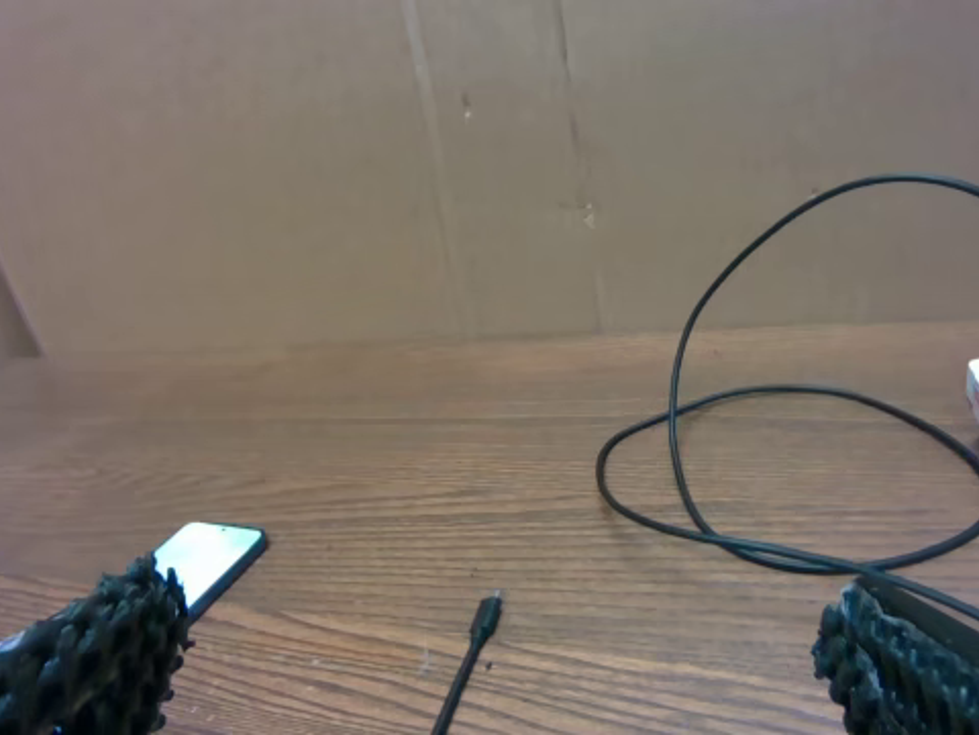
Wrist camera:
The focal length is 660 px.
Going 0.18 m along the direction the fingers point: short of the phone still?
Yes
